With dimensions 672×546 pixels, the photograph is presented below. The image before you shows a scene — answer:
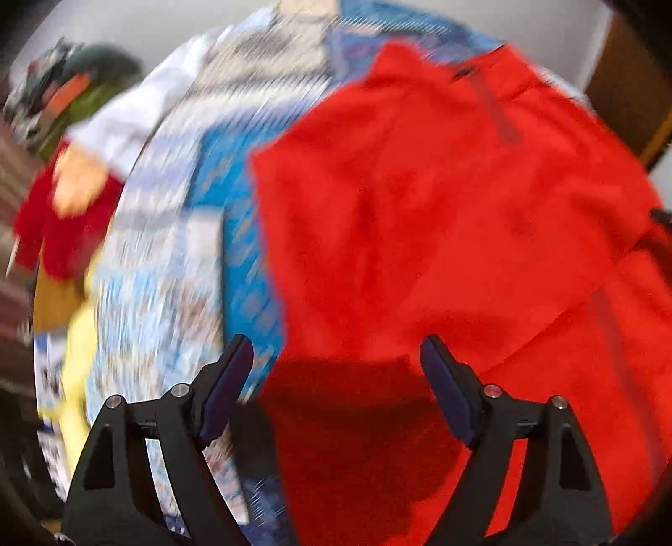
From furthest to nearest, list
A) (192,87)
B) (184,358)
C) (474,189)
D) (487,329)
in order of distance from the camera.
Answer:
(192,87), (474,189), (487,329), (184,358)

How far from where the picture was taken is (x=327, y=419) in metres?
0.14

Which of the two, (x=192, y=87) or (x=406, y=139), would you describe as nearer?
(x=406, y=139)

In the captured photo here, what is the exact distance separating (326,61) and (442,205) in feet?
0.97

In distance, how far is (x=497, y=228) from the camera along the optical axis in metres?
0.18

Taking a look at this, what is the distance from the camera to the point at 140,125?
25.6cm

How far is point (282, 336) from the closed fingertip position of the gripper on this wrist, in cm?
4.5

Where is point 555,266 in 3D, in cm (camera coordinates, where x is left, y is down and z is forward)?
(-16.9, -0.3, 14.7)

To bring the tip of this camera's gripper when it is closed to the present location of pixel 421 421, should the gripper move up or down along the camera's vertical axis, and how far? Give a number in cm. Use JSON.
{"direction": "down", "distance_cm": 6.4}

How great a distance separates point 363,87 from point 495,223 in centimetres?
18.5

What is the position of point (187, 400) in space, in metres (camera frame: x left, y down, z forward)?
(0.048, 0.042, 0.065)

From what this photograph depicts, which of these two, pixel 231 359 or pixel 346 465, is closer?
pixel 231 359

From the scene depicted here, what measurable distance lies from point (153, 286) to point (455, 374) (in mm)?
178

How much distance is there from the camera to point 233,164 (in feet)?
0.69

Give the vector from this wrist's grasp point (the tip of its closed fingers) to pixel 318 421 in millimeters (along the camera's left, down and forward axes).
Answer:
(12, 60, 11)

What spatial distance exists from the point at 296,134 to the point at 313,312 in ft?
0.57

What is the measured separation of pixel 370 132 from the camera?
0.714 feet

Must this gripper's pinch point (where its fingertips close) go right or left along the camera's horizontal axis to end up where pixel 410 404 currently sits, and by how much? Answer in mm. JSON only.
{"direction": "right", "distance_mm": 48}

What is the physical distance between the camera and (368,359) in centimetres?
15.9

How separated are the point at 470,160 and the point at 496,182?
3.1cm

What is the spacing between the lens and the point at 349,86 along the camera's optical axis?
0.723ft

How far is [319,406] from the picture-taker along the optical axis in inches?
5.67

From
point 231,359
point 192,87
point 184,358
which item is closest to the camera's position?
point 231,359

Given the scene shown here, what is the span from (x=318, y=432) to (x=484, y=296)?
14.8cm

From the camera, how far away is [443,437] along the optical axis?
134 mm

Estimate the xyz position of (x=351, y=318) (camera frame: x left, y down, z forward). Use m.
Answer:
(-0.009, 0.033, 0.171)
